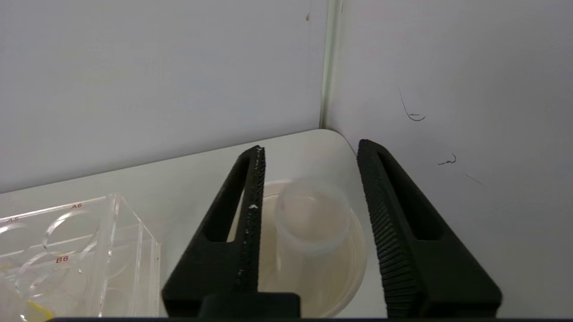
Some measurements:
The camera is 22.2 cm above the table.
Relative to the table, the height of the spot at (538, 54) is 16.8 cm.
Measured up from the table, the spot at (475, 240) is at 7.4 cm.
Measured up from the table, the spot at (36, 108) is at 8.1 cm.
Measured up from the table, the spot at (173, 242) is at 0.0 cm.
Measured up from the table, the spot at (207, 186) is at 0.0 cm.
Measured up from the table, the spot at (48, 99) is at 8.7 cm.
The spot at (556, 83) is 16.3 cm above the table.
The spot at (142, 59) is 10.8 cm above the table.
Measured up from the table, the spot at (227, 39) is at 11.3 cm.
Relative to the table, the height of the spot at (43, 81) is 10.3 cm.
